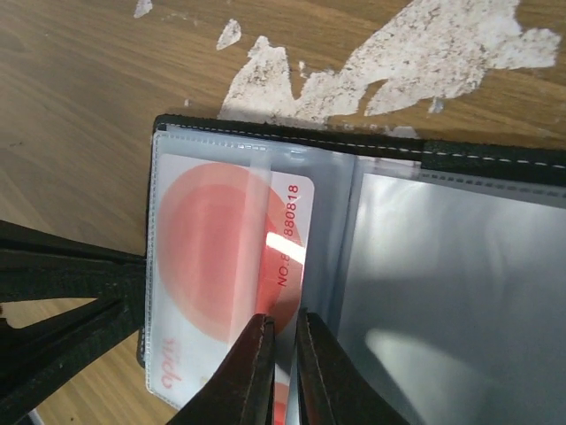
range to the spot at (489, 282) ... 3.0 in
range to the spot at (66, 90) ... 6.9 in
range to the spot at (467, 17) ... 3.1 in
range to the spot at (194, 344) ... 4.4 in
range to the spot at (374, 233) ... 3.5 in
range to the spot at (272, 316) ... 3.7 in
